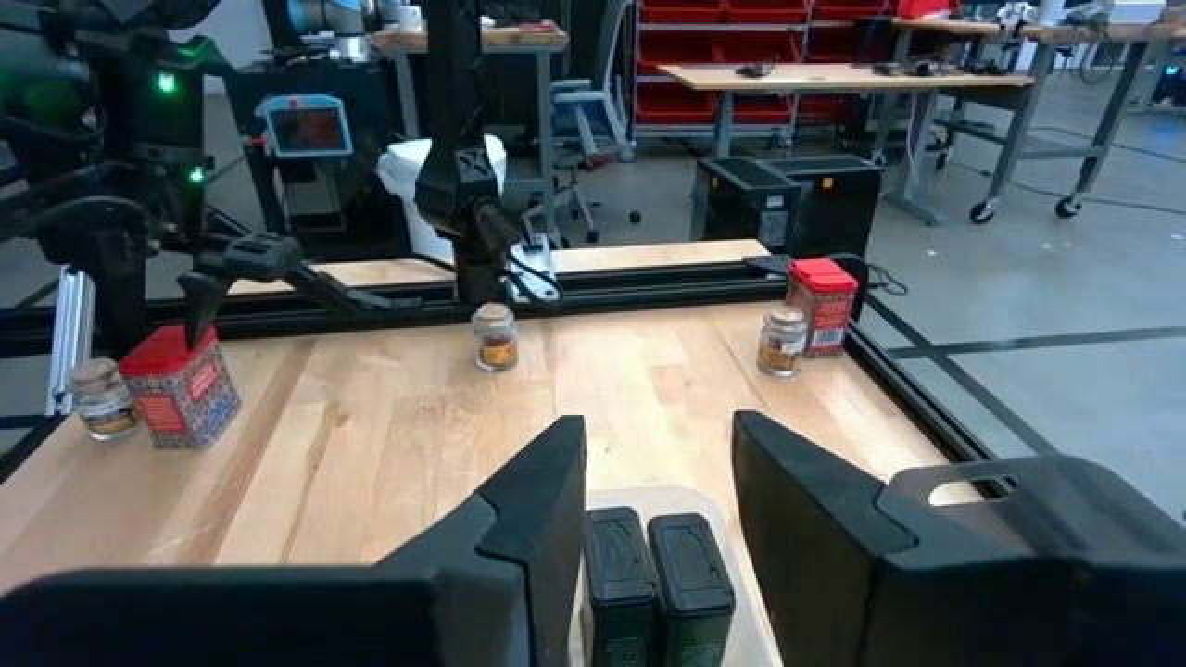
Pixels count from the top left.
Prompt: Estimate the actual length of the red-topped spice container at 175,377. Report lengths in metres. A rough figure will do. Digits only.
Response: 0.10

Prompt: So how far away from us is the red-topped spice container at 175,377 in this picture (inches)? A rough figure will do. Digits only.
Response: 17

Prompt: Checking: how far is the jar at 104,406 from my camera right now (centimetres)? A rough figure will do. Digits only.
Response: 47

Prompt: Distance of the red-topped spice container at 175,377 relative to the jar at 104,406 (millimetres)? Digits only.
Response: 88

